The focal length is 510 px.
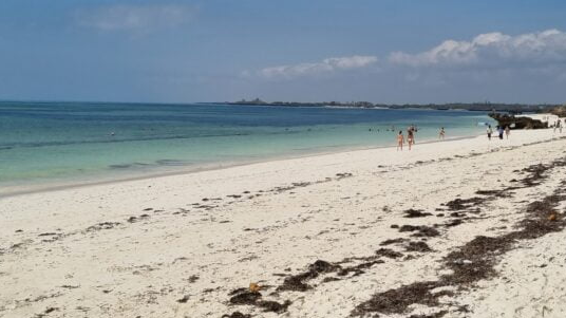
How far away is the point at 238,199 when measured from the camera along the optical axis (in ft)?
53.5

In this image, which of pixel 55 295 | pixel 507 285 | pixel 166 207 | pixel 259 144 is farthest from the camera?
pixel 259 144

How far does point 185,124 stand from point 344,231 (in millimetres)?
67980

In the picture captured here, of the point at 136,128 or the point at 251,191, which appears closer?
the point at 251,191

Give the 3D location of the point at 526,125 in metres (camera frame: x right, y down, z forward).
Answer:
(28.69, -3.90, 57.85)

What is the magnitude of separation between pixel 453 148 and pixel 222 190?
20.1 meters

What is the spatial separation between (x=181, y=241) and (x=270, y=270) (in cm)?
314

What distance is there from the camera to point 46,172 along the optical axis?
23997 mm

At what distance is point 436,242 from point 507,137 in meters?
36.7

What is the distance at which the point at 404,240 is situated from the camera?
10031mm

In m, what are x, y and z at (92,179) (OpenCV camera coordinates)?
(-7.77, 0.74, 22.41)

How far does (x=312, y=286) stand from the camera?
7827 mm

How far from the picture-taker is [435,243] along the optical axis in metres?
9.63

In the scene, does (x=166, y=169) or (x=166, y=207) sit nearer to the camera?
(x=166, y=207)

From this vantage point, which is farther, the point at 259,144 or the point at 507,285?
the point at 259,144

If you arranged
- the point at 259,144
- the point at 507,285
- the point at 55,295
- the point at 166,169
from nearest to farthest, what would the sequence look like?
the point at 507,285
the point at 55,295
the point at 166,169
the point at 259,144

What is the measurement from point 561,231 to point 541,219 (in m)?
1.30

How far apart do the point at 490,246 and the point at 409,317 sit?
11.1 ft

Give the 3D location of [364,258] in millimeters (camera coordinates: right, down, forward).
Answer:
(1449, 1701, 9055)

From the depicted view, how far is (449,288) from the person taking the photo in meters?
7.19

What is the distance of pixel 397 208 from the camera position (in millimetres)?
13263

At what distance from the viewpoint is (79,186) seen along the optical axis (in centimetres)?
2022

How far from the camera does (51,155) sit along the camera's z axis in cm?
3095
